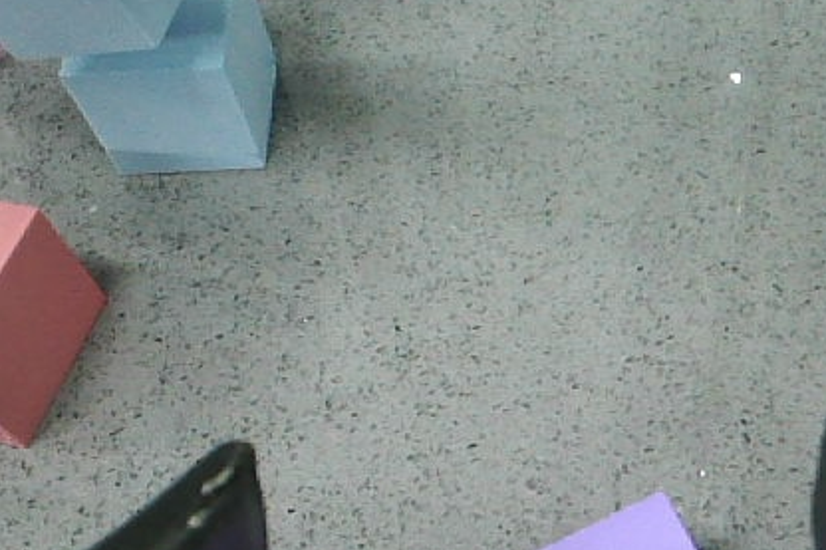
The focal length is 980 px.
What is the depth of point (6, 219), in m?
0.322
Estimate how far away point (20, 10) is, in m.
0.318
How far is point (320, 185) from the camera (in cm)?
40.3
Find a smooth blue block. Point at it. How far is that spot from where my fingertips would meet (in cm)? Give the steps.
Where the fingertips would meet: at (555, 503), depth ≈ 11.7 cm
Smooth blue block: at (185, 104), depth ≈ 37.3 cm
Ahead = object depth − fingertip depth = 37.3 − 11.7 = 25.6 cm
Right of the fingertips ≈ -13.4 cm
Down from the fingertips ≈ -8.2 cm
Straight-line distance = √(ahead² + right² + down²) = √(25.6² + (-13.4)² + (-8.2)²) = 30.0 cm
